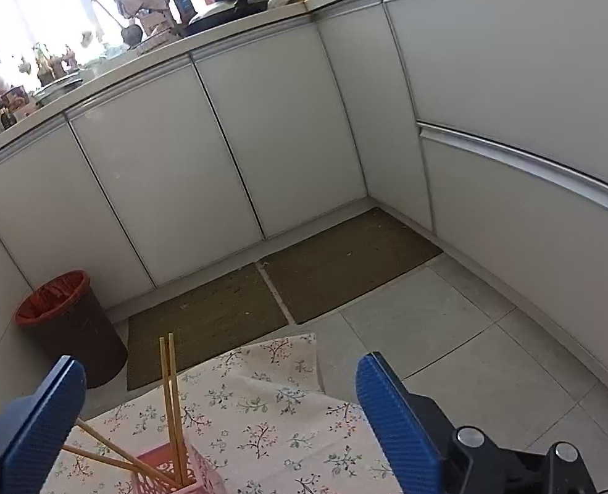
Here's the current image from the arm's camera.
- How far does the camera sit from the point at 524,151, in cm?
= 58.4
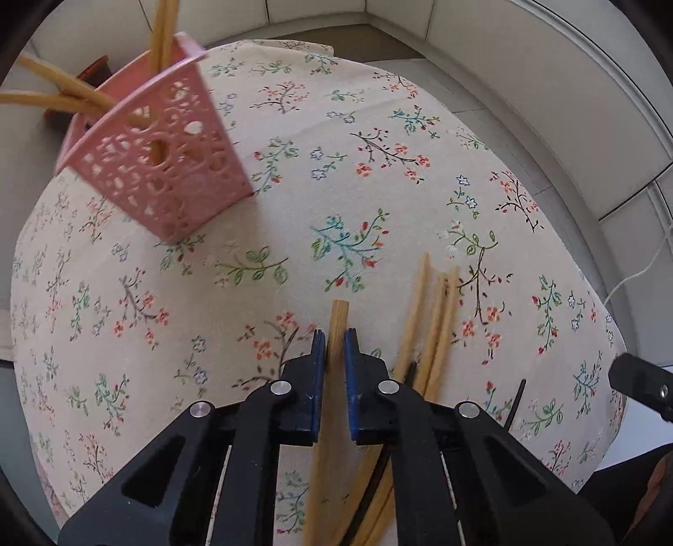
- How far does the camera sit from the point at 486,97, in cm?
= 52.7
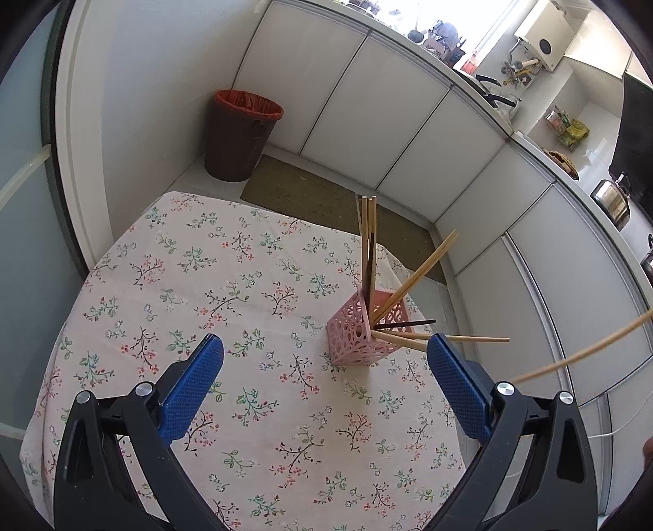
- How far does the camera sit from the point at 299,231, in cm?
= 45.0
